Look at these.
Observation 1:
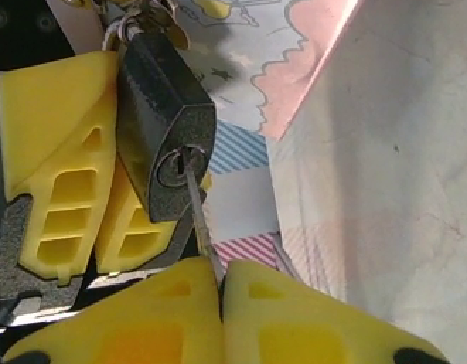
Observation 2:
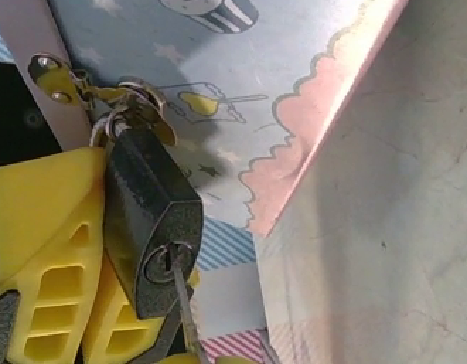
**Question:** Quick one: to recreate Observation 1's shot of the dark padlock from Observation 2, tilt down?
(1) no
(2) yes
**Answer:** 2

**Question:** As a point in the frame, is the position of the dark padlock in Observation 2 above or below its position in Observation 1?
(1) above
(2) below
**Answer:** 2

